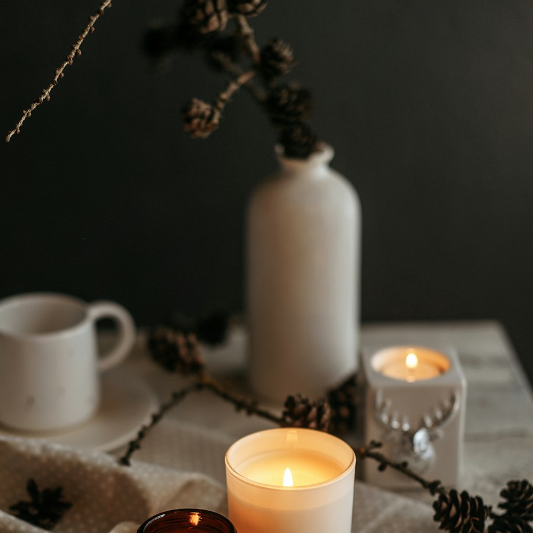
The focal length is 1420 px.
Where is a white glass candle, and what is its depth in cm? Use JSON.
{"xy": [291, 506], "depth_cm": 84.1}
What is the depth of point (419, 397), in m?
0.96
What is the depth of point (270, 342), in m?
1.10
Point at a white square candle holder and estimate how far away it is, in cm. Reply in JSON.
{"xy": [414, 412], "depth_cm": 97.1}
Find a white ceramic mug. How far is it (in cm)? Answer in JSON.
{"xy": [48, 358], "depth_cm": 103.1}
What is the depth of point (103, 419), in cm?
108.4
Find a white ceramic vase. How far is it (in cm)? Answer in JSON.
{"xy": [302, 279], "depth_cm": 106.7}
